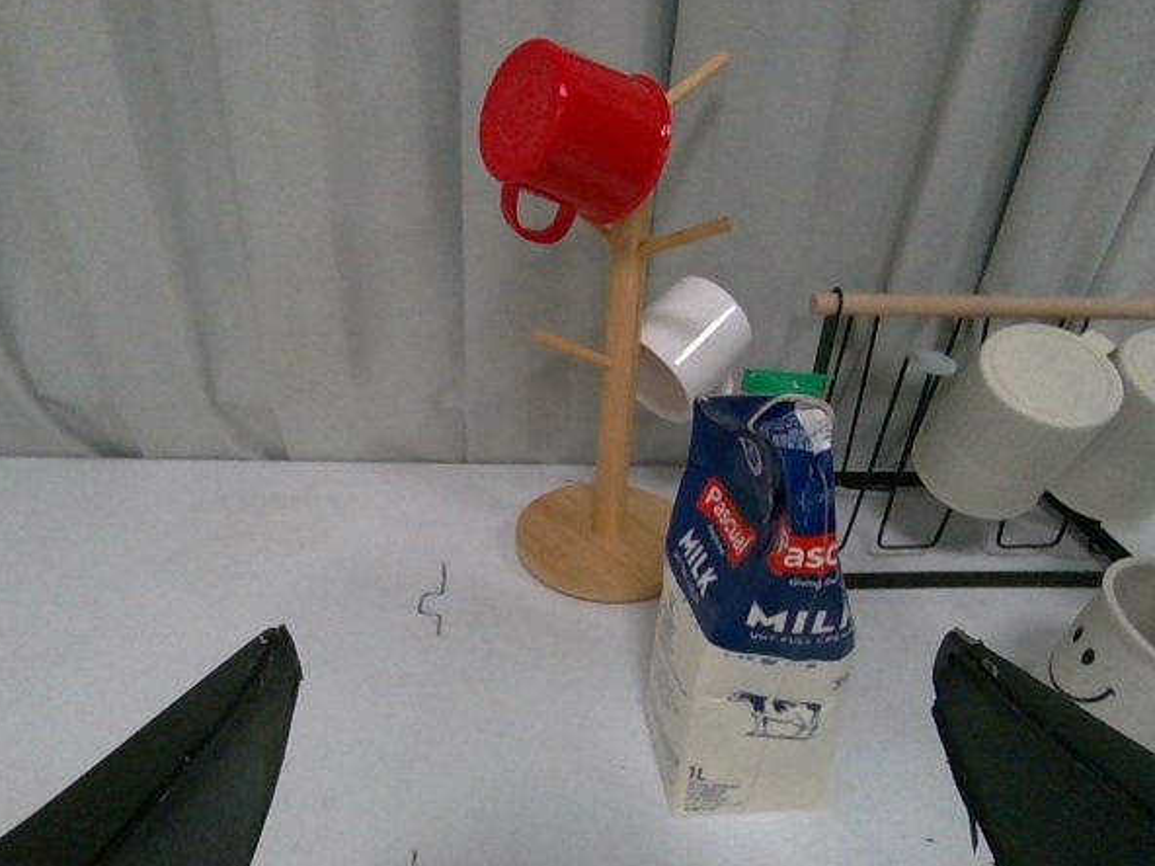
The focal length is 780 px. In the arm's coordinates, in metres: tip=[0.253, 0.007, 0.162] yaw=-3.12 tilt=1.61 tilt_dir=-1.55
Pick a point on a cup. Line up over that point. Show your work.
Cup: at (572, 127)
Spot straight below the gripper: below the image
Gap right in the image ≈ 0.009 m
Gap up in the image ≈ 0.292 m
Image right, in the arm's axes = (cos(yaw), sin(yaw)) = (cos(-3.12), sin(-3.12)) = (-1.000, -0.022)
Image up, in the arm's axes = (-sin(yaw), cos(yaw)) = (0.022, -1.000)
Move = gap right × image right + gap up × image up = 0.009 × (-1.000, -0.022) + 0.292 × (0.022, -1.000) = (-0.003, -0.292) m
New position = tip + move = (0.253, 0.007) + (-0.003, -0.292) = (0.250, -0.285) m
Distance to move = √((-0.003)² + (-0.292)²) = 0.292 m
Lined up before moving (within 0.02 m)? 0.292 ≥ 0.02, so no
